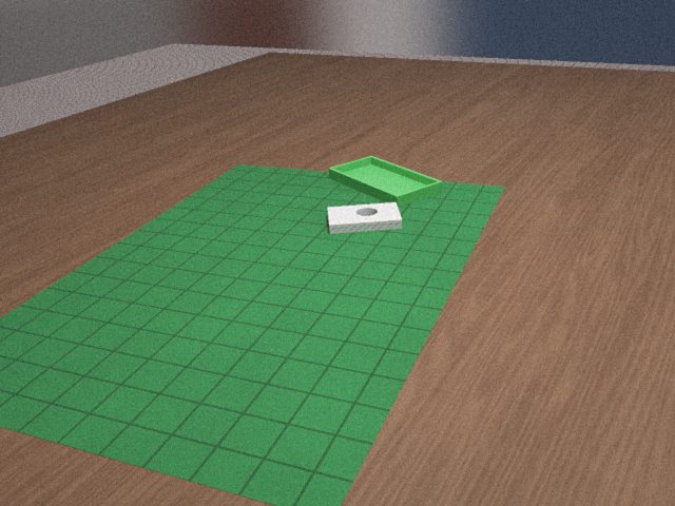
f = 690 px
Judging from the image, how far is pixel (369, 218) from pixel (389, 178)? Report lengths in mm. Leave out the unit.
115
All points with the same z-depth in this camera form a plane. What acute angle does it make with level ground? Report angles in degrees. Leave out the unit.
64
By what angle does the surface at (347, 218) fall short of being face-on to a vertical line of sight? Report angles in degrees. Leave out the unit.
2
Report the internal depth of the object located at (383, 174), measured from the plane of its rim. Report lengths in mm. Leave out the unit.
8
